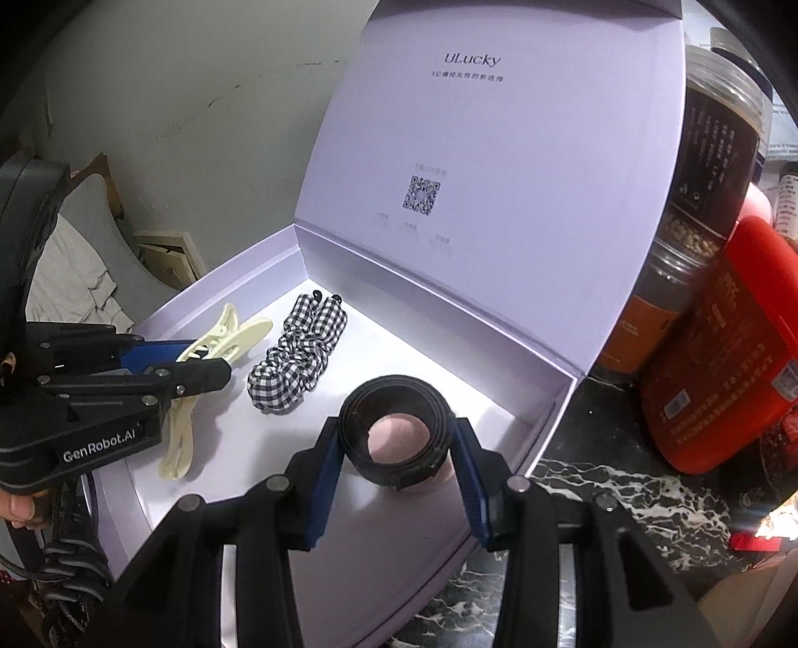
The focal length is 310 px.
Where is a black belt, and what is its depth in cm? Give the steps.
Location: (389, 395)
Opposite edges: (346, 455), (447, 404)
Apparent size = √((447 − 346)² + (455 − 404)²) = 113 px
Physical size ≈ 4.1 cm
Distance = focal length × physical size ÷ apparent size = 310 × 4.1 ÷ 113 = 11.2 cm
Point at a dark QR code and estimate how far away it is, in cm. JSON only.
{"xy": [422, 192], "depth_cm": 14.6}
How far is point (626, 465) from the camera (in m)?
0.14
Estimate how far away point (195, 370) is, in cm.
13.1
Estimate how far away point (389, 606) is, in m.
0.11
